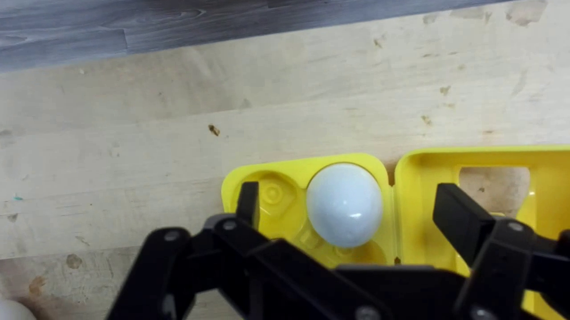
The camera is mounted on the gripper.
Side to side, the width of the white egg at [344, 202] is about 1.7 in.
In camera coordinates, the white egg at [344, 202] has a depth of 7.0 in.
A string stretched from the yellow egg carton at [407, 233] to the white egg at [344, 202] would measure 2.4 in.
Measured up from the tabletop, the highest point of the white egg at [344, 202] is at 2.2 in.
